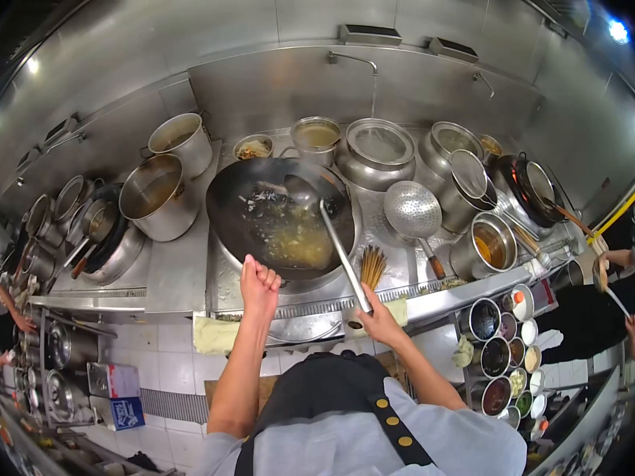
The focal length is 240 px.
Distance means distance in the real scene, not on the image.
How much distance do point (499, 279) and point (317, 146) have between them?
3.387 ft

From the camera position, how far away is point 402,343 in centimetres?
44.8

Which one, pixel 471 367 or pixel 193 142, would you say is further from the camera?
pixel 193 142

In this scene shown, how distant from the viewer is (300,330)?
734 millimetres

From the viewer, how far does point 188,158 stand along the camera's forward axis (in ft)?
3.136

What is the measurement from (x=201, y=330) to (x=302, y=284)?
404 mm

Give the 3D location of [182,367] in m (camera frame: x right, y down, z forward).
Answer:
(-0.972, 0.945, 1.386)

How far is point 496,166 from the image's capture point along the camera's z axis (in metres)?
1.170

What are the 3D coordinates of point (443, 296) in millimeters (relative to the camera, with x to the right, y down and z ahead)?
(482, 221, 824)

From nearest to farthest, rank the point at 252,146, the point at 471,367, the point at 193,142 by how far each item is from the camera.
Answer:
the point at 471,367
the point at 193,142
the point at 252,146

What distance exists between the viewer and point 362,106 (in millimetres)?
1325

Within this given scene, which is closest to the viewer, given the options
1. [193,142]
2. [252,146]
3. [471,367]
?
[471,367]

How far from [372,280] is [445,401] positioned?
0.475 metres

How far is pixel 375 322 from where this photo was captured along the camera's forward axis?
478mm

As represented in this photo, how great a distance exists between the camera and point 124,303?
752mm

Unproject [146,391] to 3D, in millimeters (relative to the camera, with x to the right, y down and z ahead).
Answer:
(-1308, 1190, 1244)

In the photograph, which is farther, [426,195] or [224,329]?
[426,195]

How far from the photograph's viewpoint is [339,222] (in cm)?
78.3

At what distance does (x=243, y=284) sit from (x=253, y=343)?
0.122m

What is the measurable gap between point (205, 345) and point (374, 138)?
1107mm

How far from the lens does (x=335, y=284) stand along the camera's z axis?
2.950 feet

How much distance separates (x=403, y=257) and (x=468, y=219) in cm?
32.3
